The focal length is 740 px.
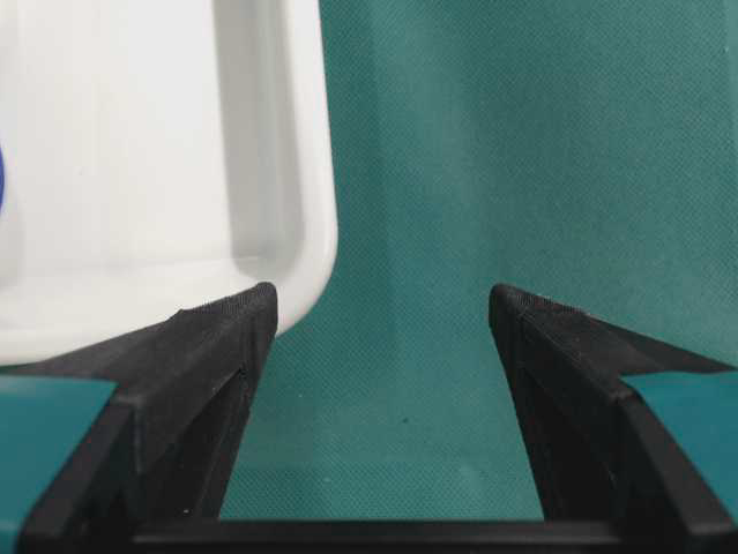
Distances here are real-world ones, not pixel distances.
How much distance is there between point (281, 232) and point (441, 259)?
0.053 metres

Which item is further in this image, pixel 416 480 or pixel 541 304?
pixel 416 480

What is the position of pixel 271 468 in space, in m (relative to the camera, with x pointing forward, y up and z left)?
(0.242, -0.063, 0.032)

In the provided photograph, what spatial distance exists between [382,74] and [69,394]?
175mm

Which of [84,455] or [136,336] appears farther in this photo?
[136,336]

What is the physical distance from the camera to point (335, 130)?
0.801 ft

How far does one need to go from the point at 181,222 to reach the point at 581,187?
132 mm

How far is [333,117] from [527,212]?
0.071 metres

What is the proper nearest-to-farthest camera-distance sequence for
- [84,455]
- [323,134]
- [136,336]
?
[84,455] → [136,336] → [323,134]

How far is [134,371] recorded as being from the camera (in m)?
0.106

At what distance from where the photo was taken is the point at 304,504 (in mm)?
241

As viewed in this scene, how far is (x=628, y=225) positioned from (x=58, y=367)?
18.5cm

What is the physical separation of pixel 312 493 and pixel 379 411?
3.5cm

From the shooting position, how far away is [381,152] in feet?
0.796

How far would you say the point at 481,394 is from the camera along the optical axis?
23.8cm

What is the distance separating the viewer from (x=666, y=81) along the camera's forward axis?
0.775ft

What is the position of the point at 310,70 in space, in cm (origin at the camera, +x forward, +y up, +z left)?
(20.4, 5.7, 1.6)

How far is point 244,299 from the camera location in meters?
0.149

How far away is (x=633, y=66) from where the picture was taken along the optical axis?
23.7cm

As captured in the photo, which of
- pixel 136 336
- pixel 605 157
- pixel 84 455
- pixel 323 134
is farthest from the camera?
pixel 605 157

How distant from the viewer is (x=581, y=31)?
0.239 m

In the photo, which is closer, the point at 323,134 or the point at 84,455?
the point at 84,455

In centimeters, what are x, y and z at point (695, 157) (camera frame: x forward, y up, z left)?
(23.5, 3.8, -10.4)
